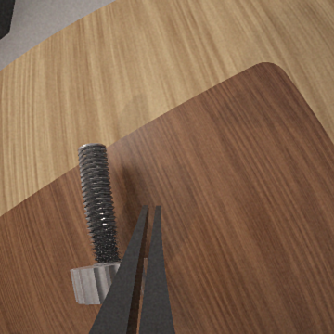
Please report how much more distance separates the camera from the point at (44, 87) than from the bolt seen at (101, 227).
6.6cm
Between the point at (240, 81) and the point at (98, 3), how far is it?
165.1cm
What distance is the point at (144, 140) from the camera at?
15.5cm
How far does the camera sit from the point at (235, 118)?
14.1cm
